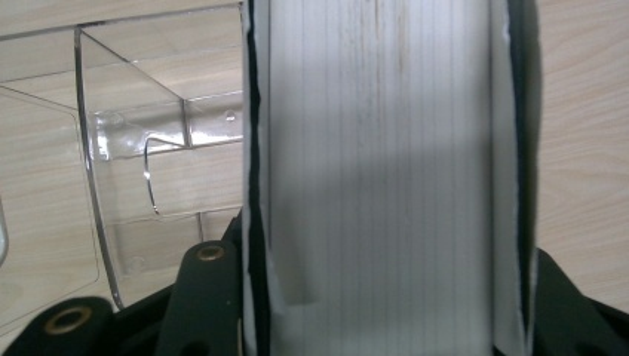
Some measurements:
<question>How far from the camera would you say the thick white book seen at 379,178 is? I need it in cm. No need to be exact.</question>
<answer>7</answer>
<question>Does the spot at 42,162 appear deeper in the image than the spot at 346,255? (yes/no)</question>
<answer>Yes.</answer>
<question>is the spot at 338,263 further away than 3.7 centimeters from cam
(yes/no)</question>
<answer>Yes.</answer>
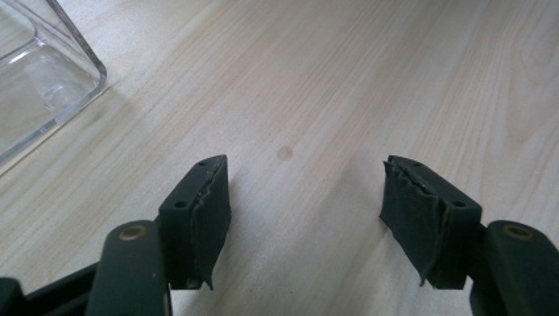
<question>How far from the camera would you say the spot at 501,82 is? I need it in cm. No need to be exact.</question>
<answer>14</answer>
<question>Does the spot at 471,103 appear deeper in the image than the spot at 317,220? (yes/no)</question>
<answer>Yes.</answer>
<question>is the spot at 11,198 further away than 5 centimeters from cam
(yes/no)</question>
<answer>Yes.</answer>
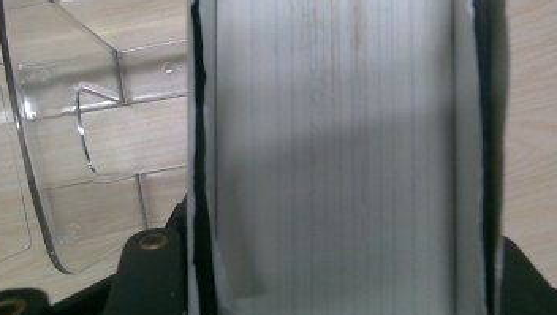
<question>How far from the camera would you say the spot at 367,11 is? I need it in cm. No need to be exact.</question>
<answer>7</answer>
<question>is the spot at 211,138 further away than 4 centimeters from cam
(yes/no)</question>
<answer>Yes.</answer>
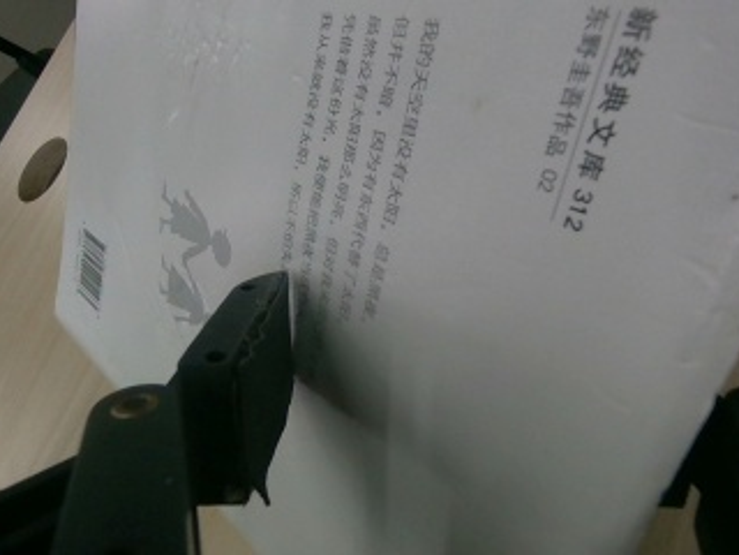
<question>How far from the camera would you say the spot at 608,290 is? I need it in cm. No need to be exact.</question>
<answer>7</answer>
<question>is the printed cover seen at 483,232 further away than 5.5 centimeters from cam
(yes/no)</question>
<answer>Yes.</answer>
